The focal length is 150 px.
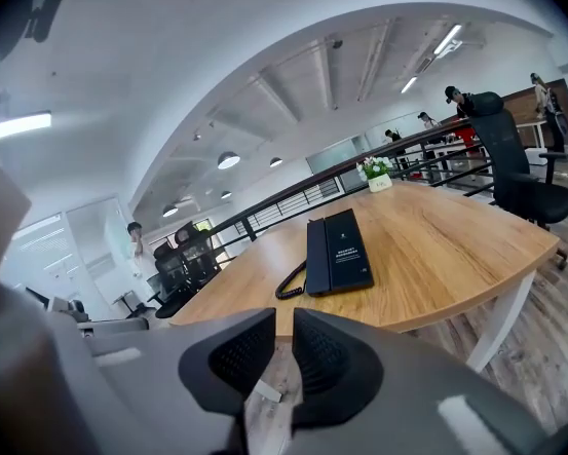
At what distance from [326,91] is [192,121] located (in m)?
4.265

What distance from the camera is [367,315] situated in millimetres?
188

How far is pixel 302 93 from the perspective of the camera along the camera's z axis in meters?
3.798

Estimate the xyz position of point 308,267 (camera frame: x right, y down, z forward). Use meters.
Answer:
(0.051, 0.082, 0.308)

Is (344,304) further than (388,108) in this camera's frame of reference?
No

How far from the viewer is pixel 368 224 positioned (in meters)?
0.469

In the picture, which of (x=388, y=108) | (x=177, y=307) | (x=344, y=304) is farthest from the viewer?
(x=388, y=108)

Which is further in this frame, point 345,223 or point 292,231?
point 292,231

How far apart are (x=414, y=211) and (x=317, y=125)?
240.69 inches

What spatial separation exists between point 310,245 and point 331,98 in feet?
18.874

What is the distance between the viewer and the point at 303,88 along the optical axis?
355.6 centimetres

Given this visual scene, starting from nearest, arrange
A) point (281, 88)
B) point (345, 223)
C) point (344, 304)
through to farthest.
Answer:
point (344, 304), point (345, 223), point (281, 88)

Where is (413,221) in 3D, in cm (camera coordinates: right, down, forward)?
(34.8, -1.9, 34.5)

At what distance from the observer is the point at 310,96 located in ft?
13.082

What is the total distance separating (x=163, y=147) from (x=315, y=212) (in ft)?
6.615

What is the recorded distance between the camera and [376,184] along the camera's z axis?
29.66 inches

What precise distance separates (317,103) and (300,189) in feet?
17.346

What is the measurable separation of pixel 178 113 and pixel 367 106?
5.779 metres

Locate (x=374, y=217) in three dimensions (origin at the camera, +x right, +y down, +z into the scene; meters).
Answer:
(0.316, -0.037, 0.496)

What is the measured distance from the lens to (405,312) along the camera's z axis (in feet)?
0.522

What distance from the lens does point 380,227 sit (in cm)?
40.9

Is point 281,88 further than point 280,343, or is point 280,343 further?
point 281,88

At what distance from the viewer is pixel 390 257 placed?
10.88 inches
